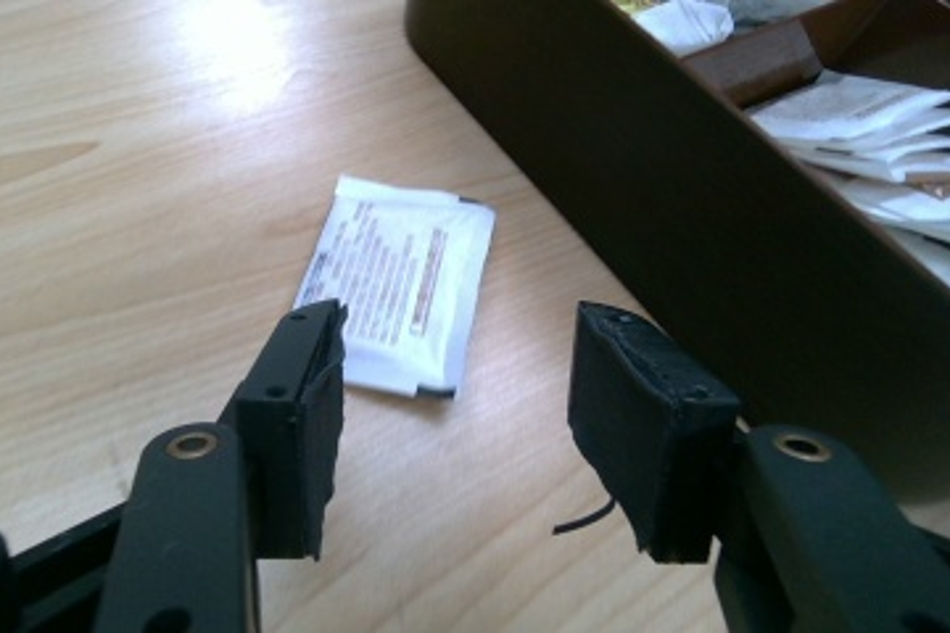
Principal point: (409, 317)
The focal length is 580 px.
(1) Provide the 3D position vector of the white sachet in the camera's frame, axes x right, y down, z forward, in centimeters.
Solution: (-0.3, -1.0, 16.0)
